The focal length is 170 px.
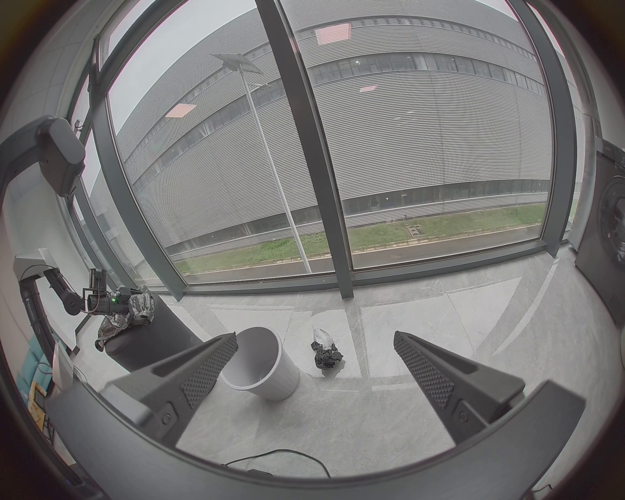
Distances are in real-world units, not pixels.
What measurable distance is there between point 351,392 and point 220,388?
1.802ft

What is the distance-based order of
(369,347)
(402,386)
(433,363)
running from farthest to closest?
(369,347) → (402,386) → (433,363)

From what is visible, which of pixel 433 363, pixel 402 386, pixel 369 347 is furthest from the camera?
pixel 369 347

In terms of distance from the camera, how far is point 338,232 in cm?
63.8

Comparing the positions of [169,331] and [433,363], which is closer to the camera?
[433,363]

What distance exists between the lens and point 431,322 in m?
0.56

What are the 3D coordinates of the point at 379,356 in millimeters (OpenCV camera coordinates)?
(248, 389, 528)

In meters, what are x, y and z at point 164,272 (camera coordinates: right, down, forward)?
(-1.258, 0.189, 1.150)

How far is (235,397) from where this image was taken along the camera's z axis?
0.51m

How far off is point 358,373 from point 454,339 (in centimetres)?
38.5

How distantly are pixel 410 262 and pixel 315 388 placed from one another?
708 mm

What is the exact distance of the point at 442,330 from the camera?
1.664 ft

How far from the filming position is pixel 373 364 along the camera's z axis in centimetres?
51.2

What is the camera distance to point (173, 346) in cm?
43.7

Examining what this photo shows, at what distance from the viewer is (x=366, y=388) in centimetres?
44.9

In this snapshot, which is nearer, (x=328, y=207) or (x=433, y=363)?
(x=433, y=363)

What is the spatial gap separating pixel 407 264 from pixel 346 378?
1.964 ft

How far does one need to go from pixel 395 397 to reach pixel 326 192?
2.366 feet

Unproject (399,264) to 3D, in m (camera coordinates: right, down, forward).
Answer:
(0.450, 0.073, 0.793)

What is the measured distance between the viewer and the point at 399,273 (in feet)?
2.50

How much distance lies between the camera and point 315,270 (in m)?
0.91

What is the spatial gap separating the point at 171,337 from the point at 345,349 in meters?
0.65
